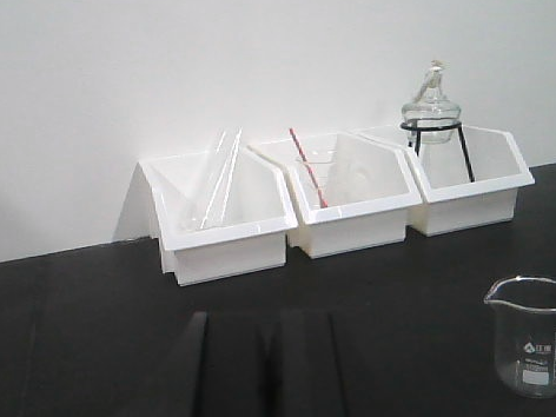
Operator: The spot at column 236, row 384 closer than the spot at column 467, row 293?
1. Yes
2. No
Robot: 1
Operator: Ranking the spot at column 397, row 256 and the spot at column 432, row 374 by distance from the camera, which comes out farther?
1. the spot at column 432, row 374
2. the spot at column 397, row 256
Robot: 2
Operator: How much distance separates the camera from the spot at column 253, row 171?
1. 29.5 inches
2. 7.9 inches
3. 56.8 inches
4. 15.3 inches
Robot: 1
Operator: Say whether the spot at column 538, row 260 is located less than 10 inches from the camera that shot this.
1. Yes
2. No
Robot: 2
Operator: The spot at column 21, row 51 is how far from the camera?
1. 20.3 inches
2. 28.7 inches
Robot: 2
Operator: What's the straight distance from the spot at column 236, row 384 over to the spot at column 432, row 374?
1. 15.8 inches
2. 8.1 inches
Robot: 1
